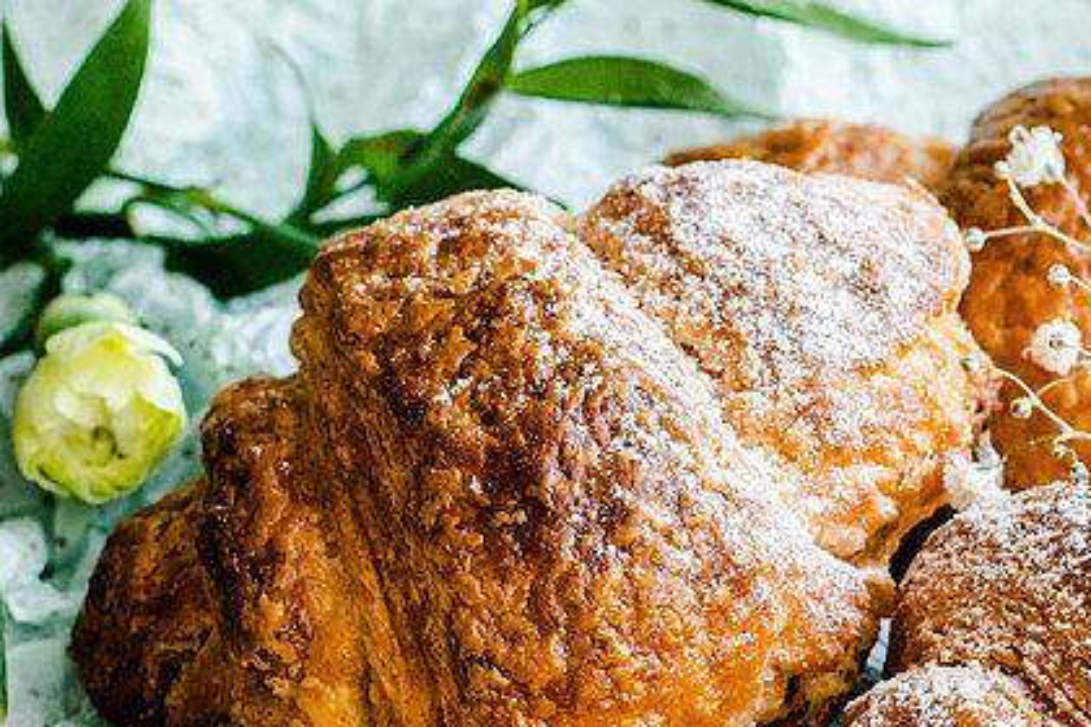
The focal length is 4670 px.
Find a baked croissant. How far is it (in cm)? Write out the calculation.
Pixel: (554, 497)
Endpoints: (100, 702), (957, 325)
Span in the image = √((957 - 100)² + (702 - 325)²) = 936 px
Real span ≈ 10.6 cm
Distance = focal length · real span / span in the image = 4670 · 10.6 / 936 = 52.9 cm
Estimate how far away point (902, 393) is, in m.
0.535
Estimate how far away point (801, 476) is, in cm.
52.9
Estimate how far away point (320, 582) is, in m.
0.526
